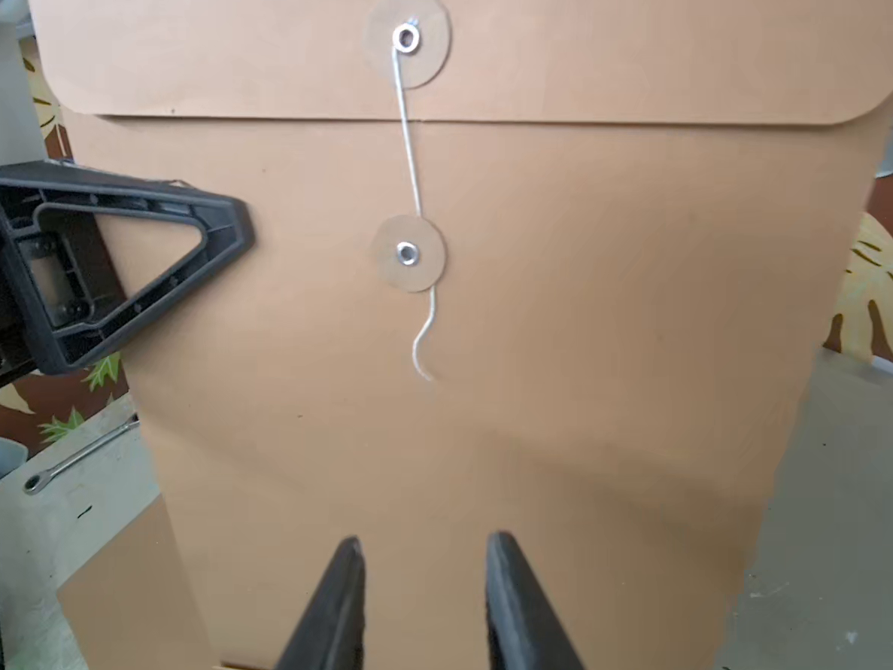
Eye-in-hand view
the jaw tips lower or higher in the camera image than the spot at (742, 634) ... higher
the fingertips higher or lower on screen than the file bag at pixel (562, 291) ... lower
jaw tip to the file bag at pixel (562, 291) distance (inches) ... 3.3
